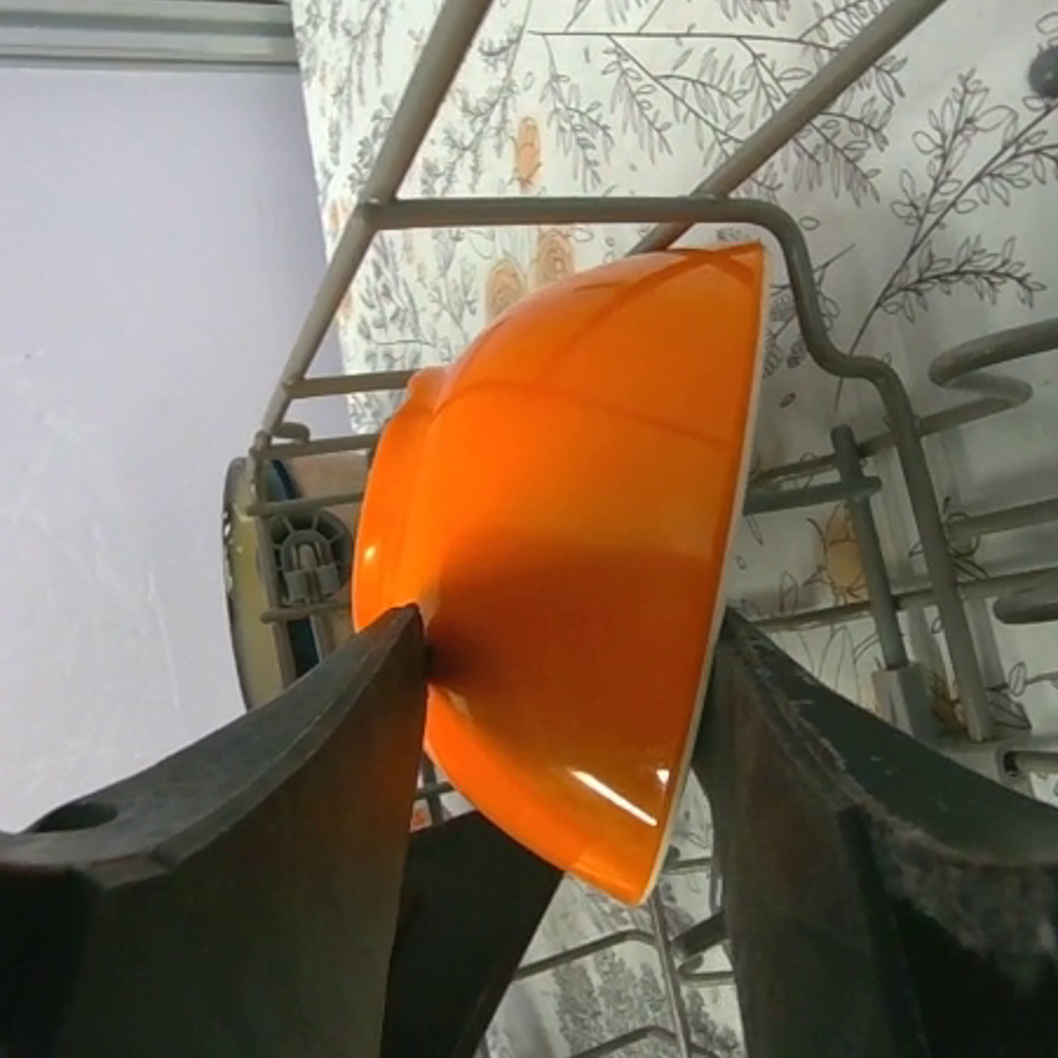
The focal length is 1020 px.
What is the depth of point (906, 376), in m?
0.180
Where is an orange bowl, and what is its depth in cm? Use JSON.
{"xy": [552, 496], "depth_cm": 13.0}
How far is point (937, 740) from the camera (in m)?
0.183
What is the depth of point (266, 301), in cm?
60.7
